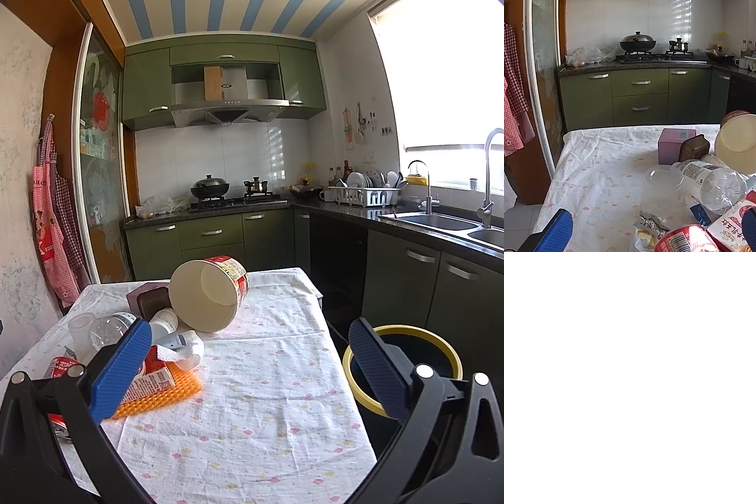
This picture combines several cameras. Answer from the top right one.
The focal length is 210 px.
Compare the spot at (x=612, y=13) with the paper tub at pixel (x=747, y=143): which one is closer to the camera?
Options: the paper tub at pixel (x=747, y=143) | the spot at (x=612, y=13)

the paper tub at pixel (x=747, y=143)

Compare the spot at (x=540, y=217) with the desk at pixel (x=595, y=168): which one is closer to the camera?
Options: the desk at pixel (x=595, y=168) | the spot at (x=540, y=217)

the spot at (x=540, y=217)

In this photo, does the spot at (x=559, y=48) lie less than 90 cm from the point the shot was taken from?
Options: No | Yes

No

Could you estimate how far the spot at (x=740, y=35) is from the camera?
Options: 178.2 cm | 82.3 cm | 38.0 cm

178.2 cm

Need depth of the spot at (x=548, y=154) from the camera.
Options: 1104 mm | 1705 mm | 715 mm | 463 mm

1104 mm

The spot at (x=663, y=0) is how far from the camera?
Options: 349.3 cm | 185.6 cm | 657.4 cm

185.6 cm

